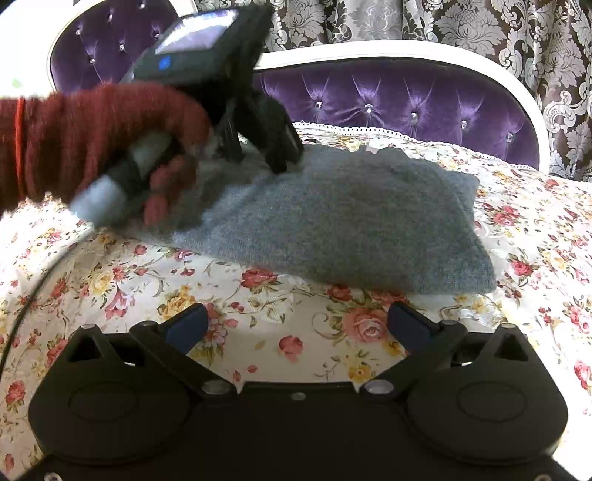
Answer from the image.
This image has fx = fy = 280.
- What's the distance from my viewpoint to pixel [391, 170]? (Unit: mm)
- 251 millimeters
- closer one? pixel [228, 36] / the floral bedspread at [122, 281]
- Pixel [228, 36]
- What's the distance to the purple tufted headboard at [389, 96] from the camera position? (Unit: mm)
- 414 millimeters
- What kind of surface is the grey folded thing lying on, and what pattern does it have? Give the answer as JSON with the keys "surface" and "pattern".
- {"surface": "bed", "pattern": "floral"}
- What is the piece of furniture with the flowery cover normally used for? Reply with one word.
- Sleeping
- Which lies at a shorter distance from the camera: pixel [169, 271] or pixel [327, 14]?
- Pixel [169, 271]
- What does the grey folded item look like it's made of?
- It seems to be made of a soft knitted fabric.
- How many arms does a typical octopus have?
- Eight arms
